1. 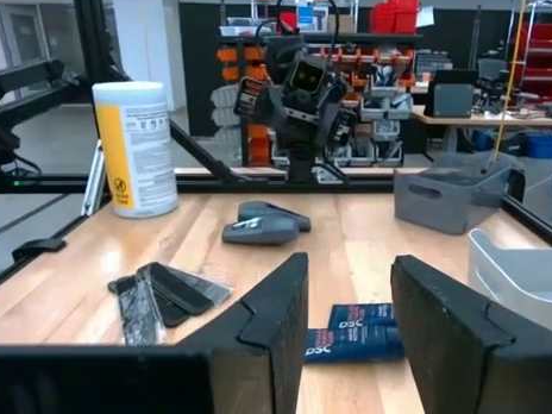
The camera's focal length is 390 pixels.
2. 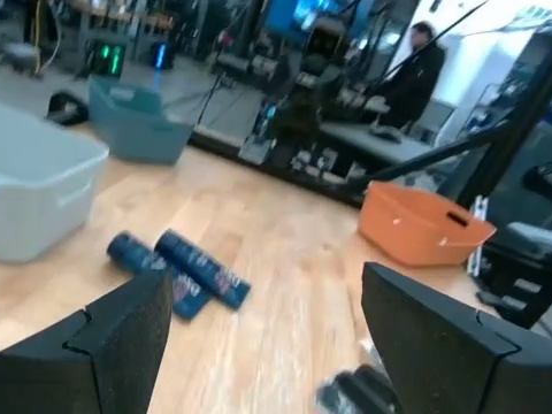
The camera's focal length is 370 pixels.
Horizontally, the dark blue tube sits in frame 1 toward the right.
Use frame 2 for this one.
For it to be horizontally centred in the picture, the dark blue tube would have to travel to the right.
